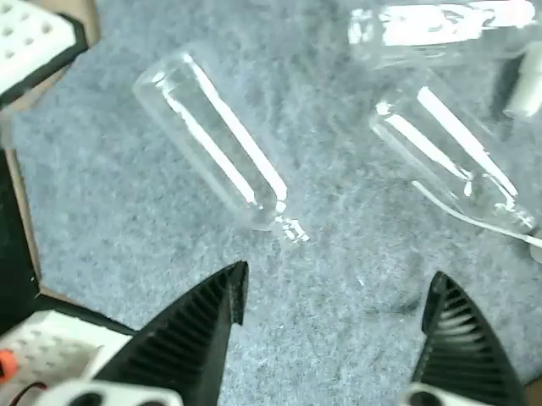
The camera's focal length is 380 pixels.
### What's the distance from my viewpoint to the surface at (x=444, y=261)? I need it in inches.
Somewhere near 9.8 inches.

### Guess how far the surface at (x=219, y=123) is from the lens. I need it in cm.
I'd say 20.9 centimeters.

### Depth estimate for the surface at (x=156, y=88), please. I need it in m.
0.201 meters, roughly.

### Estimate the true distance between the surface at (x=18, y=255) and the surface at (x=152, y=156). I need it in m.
approx 0.088 meters

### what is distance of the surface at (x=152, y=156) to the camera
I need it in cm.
Its depth is about 20.8 centimeters.

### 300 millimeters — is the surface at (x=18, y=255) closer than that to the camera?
Yes

